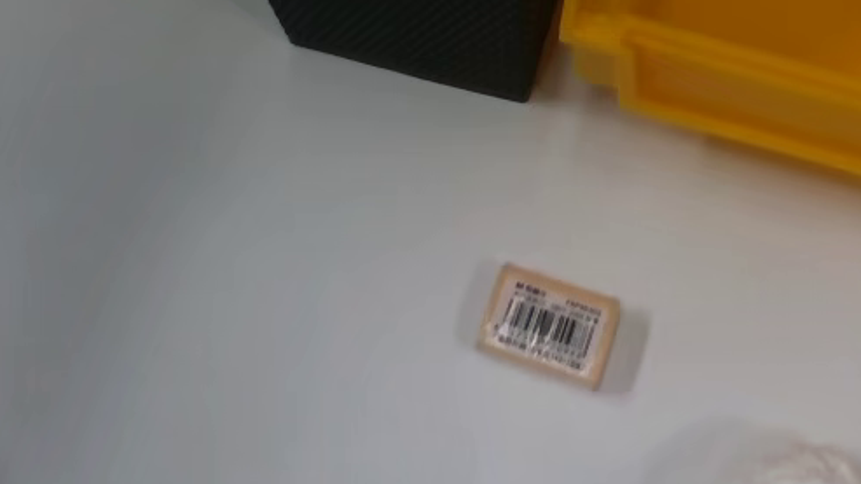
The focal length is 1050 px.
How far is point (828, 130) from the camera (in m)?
0.248
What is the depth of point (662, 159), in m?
0.290
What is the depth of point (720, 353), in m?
0.270
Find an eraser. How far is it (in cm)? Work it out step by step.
Position in the image: (545, 324)
Endpoints: (487, 306), (610, 346)
Apparent size = √((610 − 487)² + (346 − 306)²) = 129 px
Physical size ≈ 3.2 cm
Distance = focal length × physical size ÷ apparent size = 1050 × 3.2 ÷ 129 = 26.0 cm
